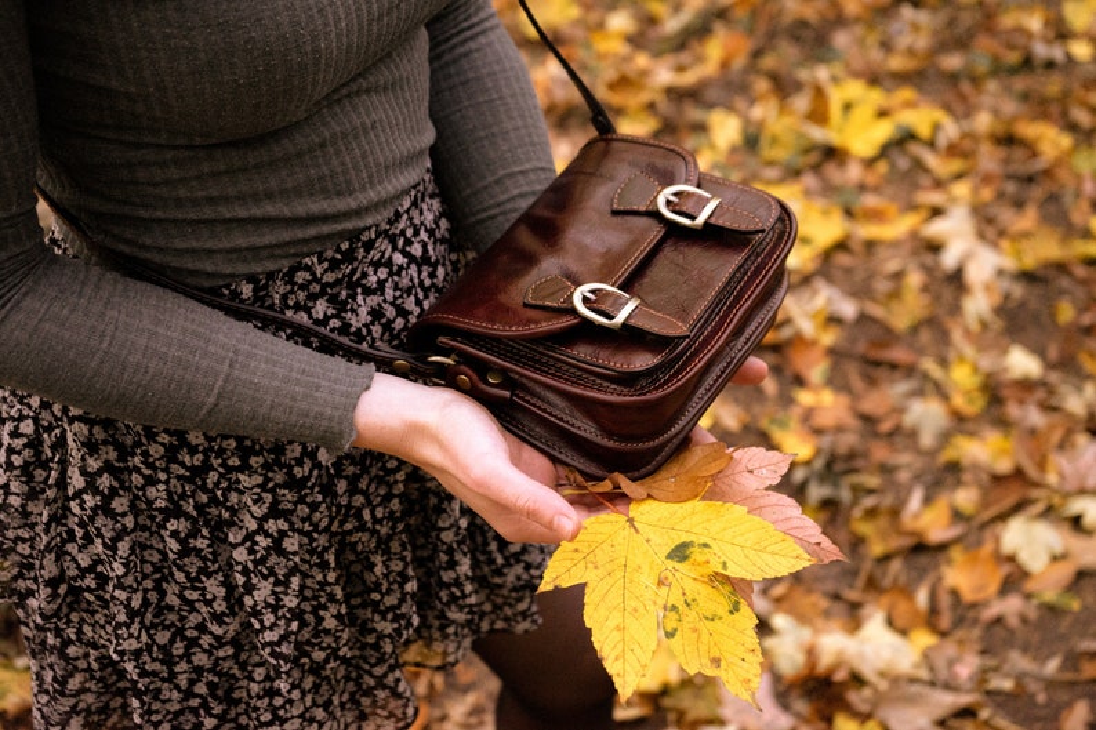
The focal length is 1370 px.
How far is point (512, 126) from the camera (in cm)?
83.0
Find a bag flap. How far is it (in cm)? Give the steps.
Pixel: (603, 246)
Edges: (413, 329), (758, 191)
Size in the image = sqrt((758 - 413)^2 + (329 - 191)^2) = 372 px
Actual size: about 20.3 cm
Depth = focal length * actual size / size in the image = 1370 * 20.3 / 372 = 74.8 cm
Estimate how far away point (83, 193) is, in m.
0.688
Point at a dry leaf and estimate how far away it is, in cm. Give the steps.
Pixel: (674, 585)
Edges: (541, 583), (809, 563)
Size in the image = sqrt((809 - 541)^2 + (583 - 563)^2) = 269 px
Actual size: about 13.1 cm
Depth = focal length * actual size / size in the image = 1370 * 13.1 / 269 = 66.7 cm
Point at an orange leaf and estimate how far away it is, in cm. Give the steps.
Pixel: (770, 502)
Edges: (730, 461), (842, 559)
Size in the image = sqrt((842 - 730)^2 + (559 - 461)^2) = 149 px
Actual size: about 7.6 cm
Depth = focal length * actual size / size in the image = 1370 * 7.6 / 149 = 69.9 cm
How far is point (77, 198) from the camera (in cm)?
69.1
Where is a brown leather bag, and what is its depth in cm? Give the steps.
Pixel: (614, 305)
Edges: (485, 405), (769, 195)
Size in the image = sqrt((769 - 485)^2 + (405 - 195)^2) = 353 px
Actual size: about 18.7 cm
Depth = focal length * actual size / size in the image = 1370 * 18.7 / 353 = 72.6 cm
